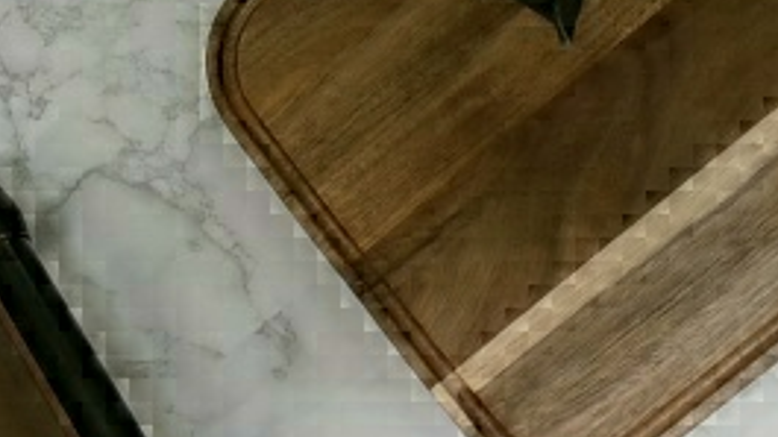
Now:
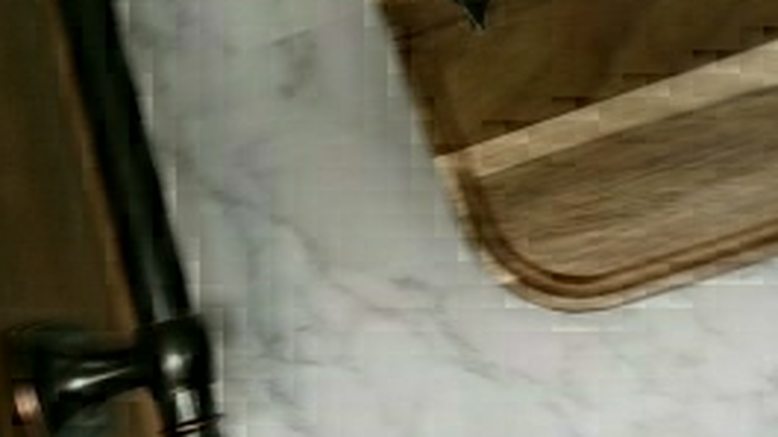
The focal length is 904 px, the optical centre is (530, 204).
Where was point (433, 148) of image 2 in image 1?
[424, 380]
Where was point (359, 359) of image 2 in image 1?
out of view
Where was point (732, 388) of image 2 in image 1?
out of view
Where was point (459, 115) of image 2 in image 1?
[439, 342]
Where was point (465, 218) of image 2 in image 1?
[477, 435]
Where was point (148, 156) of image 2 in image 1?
out of view
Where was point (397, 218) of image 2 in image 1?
out of view
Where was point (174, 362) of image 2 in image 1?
out of view
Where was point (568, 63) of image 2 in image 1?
[518, 259]
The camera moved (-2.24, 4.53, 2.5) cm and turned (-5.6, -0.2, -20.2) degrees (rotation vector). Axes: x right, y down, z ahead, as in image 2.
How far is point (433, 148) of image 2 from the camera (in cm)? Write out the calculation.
Same point in image 1: (424, 380)
Lens distortion: small
Without the rotation = (424, 380) rotated by (5.6, 0.2, 20.2) degrees = (390, 245)
Parallax in y = 245 - 148 = 97 px
Pixels from centre = 245 - 204 = 41 px
Depth = (focal length * move down - pixels from centre * move ahead) / parallax = (904 * 4.53 - 41 * 2.5) / 97 = (4095.12 - 102.5) / 97 = 3992.62 / 97 = 41.2 cm
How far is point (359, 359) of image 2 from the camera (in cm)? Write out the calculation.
Same point in image 1: out of view, so can't triangulate
Estimated depth ≈ 42.2 cm
